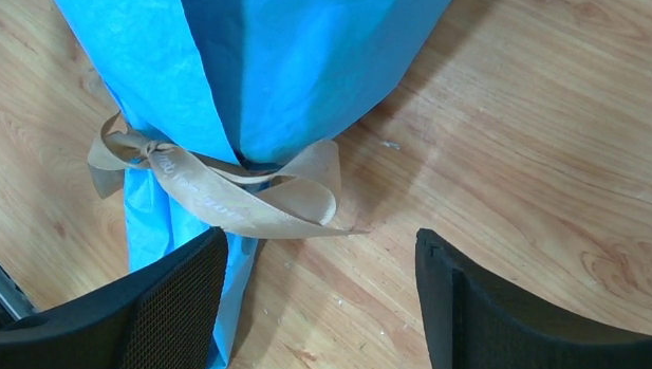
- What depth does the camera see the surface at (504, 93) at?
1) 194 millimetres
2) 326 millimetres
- 1)
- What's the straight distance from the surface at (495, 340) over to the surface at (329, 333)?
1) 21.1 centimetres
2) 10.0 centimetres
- 1)
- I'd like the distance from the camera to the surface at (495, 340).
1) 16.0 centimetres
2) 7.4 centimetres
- 2)
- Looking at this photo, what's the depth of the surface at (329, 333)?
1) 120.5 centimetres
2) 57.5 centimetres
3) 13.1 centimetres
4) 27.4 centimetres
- 4)
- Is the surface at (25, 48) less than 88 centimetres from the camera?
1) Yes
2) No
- 1)
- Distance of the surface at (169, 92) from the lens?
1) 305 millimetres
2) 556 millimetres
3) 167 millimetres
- 3)
